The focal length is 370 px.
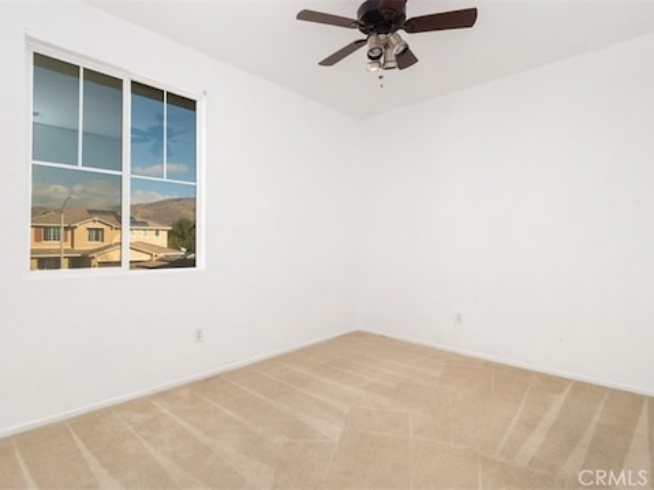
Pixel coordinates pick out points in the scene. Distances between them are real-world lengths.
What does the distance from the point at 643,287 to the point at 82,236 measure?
4.32m

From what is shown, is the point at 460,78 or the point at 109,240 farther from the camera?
the point at 460,78

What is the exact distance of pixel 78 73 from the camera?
263cm

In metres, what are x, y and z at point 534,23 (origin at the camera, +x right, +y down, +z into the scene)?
(1.54, -1.64, 2.81)

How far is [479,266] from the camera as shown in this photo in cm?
389

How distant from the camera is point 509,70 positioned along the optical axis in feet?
11.6

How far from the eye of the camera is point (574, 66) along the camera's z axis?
10.9 ft

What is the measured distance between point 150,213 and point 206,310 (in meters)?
0.95

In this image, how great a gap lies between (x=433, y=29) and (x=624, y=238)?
230cm

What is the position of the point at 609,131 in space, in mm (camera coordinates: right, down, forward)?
(2347, -943, 3157)

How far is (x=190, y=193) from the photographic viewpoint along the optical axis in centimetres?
328

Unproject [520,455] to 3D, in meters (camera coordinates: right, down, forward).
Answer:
(1.09, 1.19, 2.13)

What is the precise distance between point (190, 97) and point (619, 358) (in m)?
4.22

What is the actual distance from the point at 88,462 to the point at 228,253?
186 cm

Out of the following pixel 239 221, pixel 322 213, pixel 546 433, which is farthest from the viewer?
pixel 322 213

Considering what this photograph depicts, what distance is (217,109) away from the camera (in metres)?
3.36

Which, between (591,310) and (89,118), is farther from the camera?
(591,310)

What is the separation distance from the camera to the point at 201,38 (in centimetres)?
300

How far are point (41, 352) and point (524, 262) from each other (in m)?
3.96

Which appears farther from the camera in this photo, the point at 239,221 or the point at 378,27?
the point at 239,221

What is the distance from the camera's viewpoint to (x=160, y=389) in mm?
2923

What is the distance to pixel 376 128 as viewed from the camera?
4.79 meters

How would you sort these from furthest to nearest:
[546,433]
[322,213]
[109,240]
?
[322,213]
[109,240]
[546,433]
